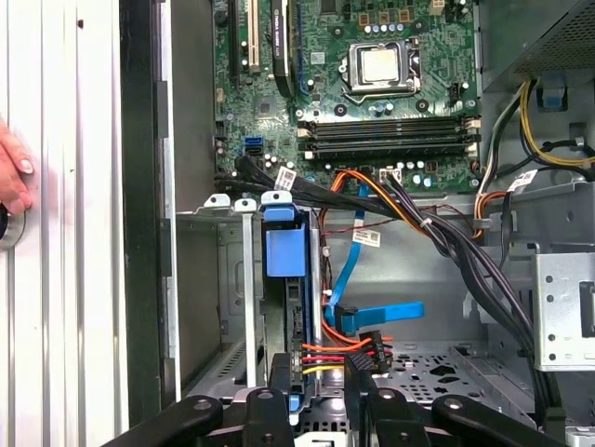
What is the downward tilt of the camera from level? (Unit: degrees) About 84°.
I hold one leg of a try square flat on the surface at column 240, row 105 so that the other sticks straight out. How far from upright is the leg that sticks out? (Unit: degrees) About 1°.
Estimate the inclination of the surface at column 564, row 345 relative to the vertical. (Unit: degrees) About 90°.
